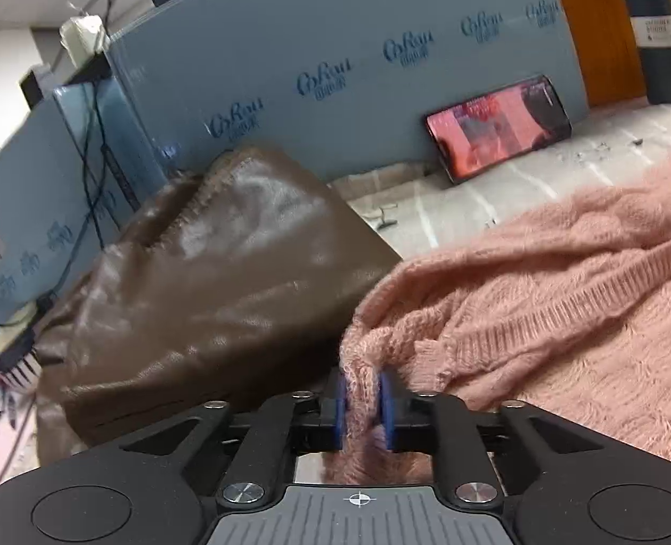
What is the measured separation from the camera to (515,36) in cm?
33.2

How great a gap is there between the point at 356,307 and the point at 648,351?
0.131m

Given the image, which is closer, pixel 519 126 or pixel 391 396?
pixel 391 396

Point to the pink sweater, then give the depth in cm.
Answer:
[599, 297], 13.7 cm

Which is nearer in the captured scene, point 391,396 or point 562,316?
point 391,396

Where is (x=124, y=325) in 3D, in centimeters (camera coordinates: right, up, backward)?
(-11.2, -2.7, -19.0)

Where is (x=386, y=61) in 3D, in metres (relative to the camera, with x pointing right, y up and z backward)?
(0.044, 0.195, -0.330)

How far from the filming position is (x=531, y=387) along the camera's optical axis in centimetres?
13.2

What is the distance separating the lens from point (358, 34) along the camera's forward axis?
31.7cm

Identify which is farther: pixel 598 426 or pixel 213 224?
pixel 213 224

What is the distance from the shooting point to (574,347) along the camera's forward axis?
13.3cm

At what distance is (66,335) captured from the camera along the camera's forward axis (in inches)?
10.00

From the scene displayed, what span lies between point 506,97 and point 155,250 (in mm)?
351

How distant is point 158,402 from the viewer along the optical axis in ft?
0.505

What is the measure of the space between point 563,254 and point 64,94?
449mm

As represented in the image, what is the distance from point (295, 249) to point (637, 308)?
17.3cm

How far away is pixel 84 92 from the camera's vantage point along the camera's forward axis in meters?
0.337

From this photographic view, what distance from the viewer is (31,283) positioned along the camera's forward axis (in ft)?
1.382
